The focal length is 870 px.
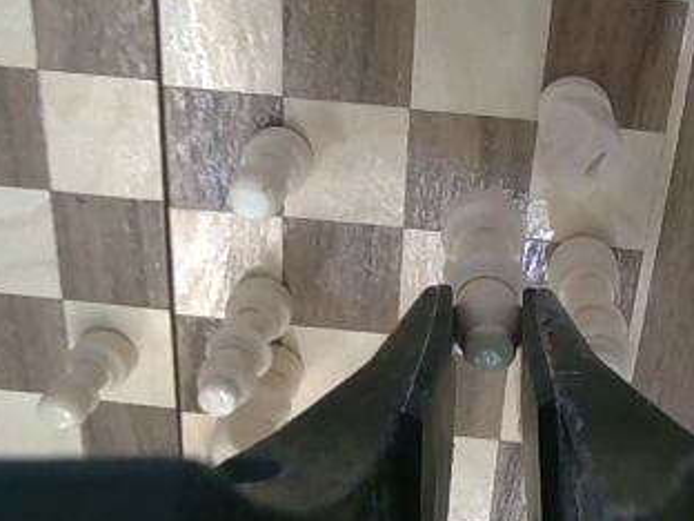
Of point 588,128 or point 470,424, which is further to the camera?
point 470,424

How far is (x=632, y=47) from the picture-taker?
18.6 centimetres

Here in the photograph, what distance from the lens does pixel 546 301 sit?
0.438 ft

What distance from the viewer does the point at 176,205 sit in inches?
8.80

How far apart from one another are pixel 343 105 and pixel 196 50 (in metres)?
0.035

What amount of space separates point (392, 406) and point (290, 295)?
13.5cm

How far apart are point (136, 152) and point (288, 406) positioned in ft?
0.247

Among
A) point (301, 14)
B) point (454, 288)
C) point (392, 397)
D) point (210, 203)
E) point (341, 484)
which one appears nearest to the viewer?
point (341, 484)

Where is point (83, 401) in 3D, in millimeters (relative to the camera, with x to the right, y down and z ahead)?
(-63, 34, 226)

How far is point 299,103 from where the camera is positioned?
8.11 inches

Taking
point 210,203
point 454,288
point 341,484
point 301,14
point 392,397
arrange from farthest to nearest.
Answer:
point 210,203
point 301,14
point 454,288
point 392,397
point 341,484

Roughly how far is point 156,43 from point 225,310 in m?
0.070

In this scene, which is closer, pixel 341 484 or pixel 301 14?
pixel 341 484

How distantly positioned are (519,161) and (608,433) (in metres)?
0.127

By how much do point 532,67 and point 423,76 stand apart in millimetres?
25

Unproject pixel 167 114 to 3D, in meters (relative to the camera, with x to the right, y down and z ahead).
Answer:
(-0.042, -0.035, 0.213)

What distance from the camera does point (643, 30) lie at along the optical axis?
0.184 metres

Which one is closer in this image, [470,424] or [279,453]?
[279,453]

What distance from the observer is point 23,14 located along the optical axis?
0.684 feet

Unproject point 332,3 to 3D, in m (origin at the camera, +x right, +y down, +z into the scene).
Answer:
(-0.003, -0.057, 0.194)

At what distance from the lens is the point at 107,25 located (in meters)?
0.206

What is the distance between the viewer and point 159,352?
244 millimetres

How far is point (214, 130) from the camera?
21.3cm
